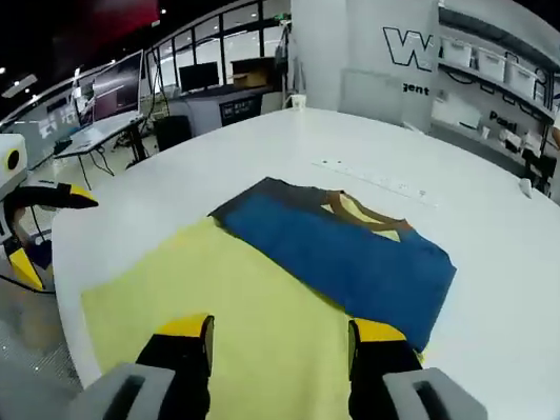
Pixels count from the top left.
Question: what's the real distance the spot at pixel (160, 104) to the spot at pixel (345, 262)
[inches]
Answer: 140 inches.

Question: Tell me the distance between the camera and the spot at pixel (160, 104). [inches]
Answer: 108 inches.

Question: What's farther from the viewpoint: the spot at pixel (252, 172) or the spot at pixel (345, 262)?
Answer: The spot at pixel (252, 172).

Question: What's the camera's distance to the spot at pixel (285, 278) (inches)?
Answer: 10 inches.

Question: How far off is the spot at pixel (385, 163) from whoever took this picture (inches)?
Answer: 20 inches.

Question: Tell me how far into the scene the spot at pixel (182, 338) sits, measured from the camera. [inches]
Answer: 3 inches.

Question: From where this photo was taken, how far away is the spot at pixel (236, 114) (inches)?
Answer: 85 inches.

